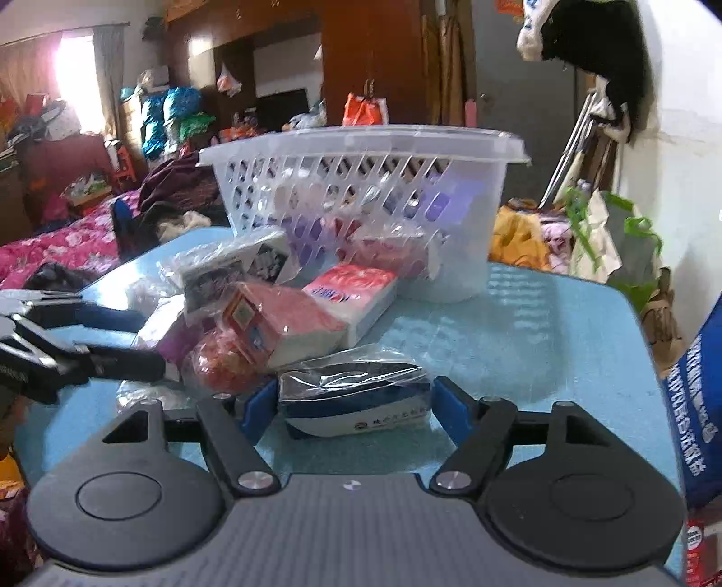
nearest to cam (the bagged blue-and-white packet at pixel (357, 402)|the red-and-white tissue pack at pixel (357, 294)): bagged blue-and-white packet
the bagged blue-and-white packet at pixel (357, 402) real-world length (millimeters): 57
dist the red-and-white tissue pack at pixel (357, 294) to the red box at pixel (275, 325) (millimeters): 83
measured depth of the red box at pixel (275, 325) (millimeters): 155
